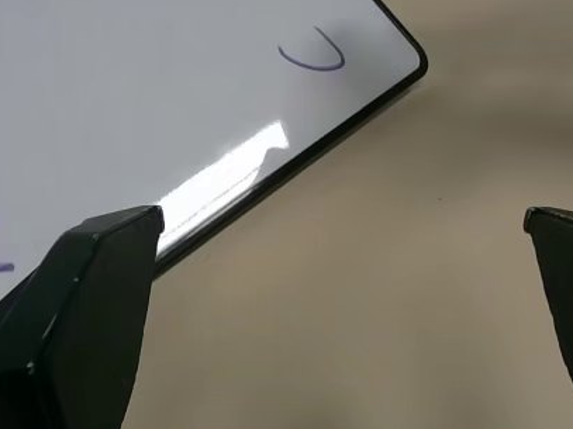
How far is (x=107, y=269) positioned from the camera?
7.7cm

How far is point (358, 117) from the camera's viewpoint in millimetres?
244

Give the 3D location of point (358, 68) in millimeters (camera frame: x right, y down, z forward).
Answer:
(33, -68, 255)

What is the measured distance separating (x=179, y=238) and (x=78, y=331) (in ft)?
0.408

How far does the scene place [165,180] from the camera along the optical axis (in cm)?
19.8

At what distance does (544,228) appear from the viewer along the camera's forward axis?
98 mm

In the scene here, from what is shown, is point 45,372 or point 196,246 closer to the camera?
point 45,372

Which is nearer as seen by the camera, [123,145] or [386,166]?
[123,145]

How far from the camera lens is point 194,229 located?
195 mm

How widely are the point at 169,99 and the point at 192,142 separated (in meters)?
0.020

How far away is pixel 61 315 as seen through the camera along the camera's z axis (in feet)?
0.214

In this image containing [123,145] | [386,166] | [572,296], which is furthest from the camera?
[386,166]

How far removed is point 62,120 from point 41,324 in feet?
0.468

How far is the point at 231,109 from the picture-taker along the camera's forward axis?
0.221 meters

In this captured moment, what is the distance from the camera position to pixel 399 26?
277 millimetres

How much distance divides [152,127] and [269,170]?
0.047 meters

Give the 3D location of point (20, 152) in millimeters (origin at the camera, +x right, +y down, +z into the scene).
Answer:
(-86, -20, 181)

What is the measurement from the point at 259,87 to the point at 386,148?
6.7cm

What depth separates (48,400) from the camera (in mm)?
63

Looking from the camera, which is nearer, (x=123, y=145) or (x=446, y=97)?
(x=123, y=145)

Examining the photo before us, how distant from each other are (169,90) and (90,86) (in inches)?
1.14

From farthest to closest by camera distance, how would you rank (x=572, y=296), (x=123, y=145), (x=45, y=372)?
(x=123, y=145)
(x=572, y=296)
(x=45, y=372)

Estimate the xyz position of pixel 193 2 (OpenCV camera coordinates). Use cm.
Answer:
(-3.9, -9.1, 23.3)
